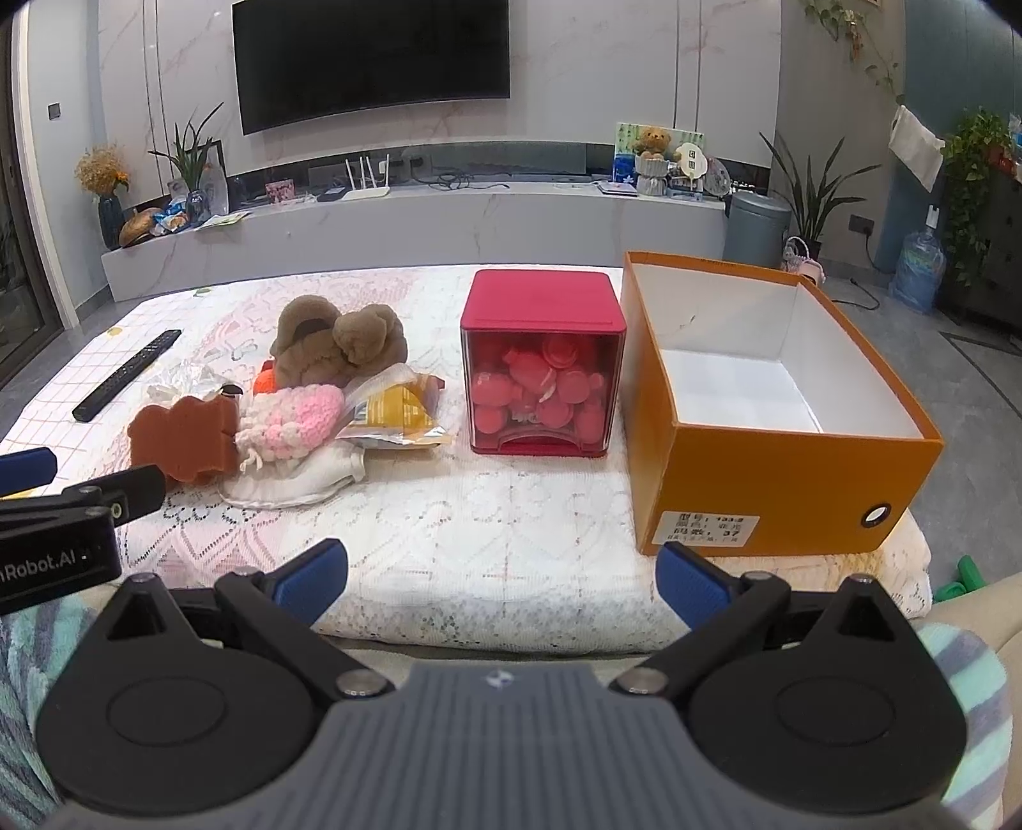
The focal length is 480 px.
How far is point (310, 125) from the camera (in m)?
1.637
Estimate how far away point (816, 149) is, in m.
1.506
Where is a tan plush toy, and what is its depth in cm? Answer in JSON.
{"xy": [320, 344], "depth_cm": 38.5}
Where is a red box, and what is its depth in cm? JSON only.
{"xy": [541, 335], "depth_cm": 33.4}
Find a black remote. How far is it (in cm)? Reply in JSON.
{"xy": [112, 387], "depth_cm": 47.7}
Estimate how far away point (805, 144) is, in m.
1.507
